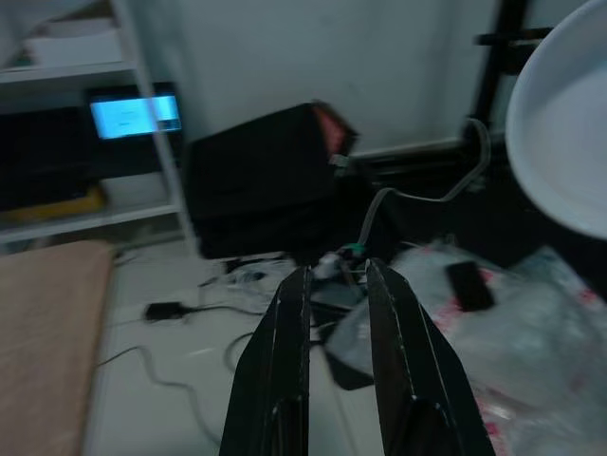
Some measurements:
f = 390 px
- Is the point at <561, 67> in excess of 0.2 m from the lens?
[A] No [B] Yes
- B
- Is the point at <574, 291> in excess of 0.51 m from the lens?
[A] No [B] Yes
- B
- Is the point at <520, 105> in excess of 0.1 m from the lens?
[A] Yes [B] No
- A
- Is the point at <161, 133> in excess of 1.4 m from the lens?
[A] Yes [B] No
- B
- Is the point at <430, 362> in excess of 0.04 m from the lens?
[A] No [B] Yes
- B
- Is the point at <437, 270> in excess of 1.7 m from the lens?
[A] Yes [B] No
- B
